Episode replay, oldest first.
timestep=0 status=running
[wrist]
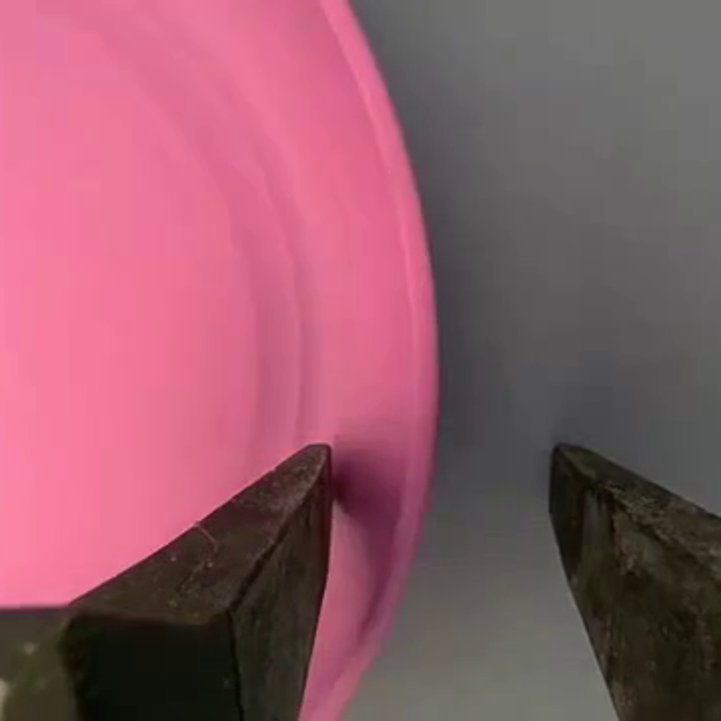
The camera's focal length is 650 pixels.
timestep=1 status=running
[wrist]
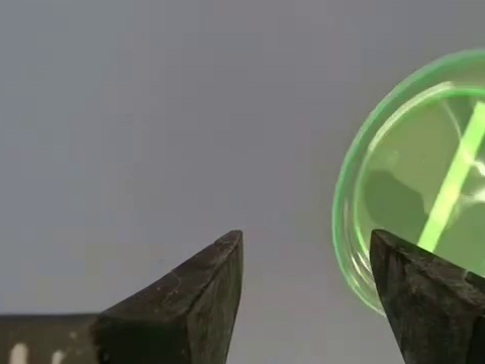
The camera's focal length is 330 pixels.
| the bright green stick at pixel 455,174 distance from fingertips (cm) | 11.5 |
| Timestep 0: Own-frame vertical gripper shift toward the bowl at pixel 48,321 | up |
